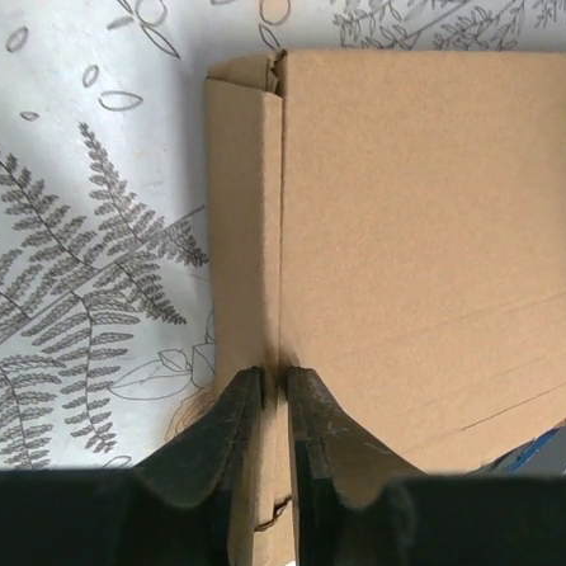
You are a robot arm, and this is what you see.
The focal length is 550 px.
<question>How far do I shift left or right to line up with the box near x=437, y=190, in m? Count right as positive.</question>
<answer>0.044</answer>
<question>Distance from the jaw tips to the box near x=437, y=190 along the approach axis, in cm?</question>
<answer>4.2</answer>
